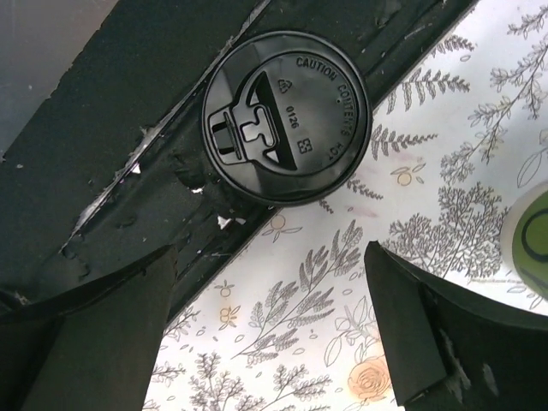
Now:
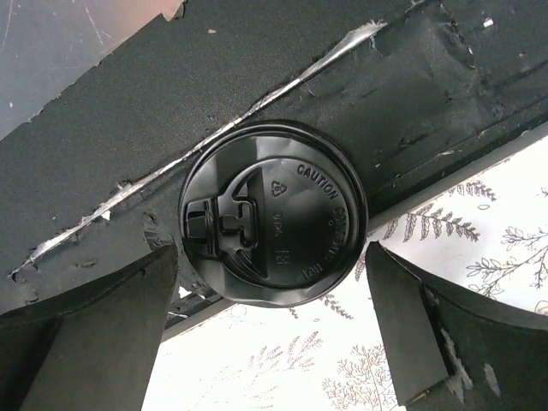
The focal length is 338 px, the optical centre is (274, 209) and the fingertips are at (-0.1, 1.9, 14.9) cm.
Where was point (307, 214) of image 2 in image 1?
[315, 100]
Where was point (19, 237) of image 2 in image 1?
[62, 210]
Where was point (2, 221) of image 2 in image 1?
[43, 199]
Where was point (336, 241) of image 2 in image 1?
[347, 116]
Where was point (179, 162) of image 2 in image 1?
[190, 95]
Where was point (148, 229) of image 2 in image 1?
[177, 169]
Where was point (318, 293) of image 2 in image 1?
[345, 169]
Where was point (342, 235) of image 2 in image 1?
[350, 109]
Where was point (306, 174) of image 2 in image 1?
[305, 64]
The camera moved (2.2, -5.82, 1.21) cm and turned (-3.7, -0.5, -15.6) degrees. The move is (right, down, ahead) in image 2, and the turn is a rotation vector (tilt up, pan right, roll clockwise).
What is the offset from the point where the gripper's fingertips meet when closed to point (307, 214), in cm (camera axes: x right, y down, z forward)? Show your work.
In image 1: (315, 100)
Lens distortion: small
With the camera's turn undone = (315, 100) rotated by (3.7, 0.5, 15.6) degrees = (350, 91)
Parallax in y = 91 - 214 = -123 px
Pixels from centre = 91 - 209 = -118 px
Depth = (focal length * move down - pixels from centre * move ahead) / parallax = (338 * (-5.82) - (-118) * 1.21) / (-123) = (-1967.16 - (-142.78)) / (-123) = -1824.38 / (-123) = 14.8 cm
Right of the camera = (x - centre x) * depth / focal length = (307 - 274) * 14.8 / 338 = 1.4 cm
Down from the camera = (y - centre y) * depth / focal length = (214 - 209) * 14.8 / 338 = 0.2 cm
From the fingertips = (right, down, depth) - fingertips = (1.4, 0.2, 14.8) - (-0.1, 1.9, 14.9) = (1.5, -1.7, -0.1) cm
Between the fingers? maybe
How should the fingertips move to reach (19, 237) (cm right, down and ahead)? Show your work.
In image 1: (62, 210)
Lens distortion: small
With the camera's turn undone = (62, 210) rotated by (3.7, 0.5, 15.6) degrees = (75, 132)
Parallax in y = 132 - 237 = -105 px
Pixels from centre = 132 - 209 = -77 px
Depth = (focal length * move down - pixels from centre * move ahead) / parallax = (338 * (-5.82) - (-77) * 1.21) / (-105) = (-1967.16 - (-93.17)) / (-105) = -1873.99 / (-105) = 17.8 cm
Right of the camera ~ -13.6 cm
Down from the camera ~ 1.5 cm
From the fingertips = (right, down, depth) - fingertips = (-13.6, 1.5, 17.8) - (-0.1, 1.9, 14.9) = (-13.5, -0.4, 2.9) cm
Between the fingers? no
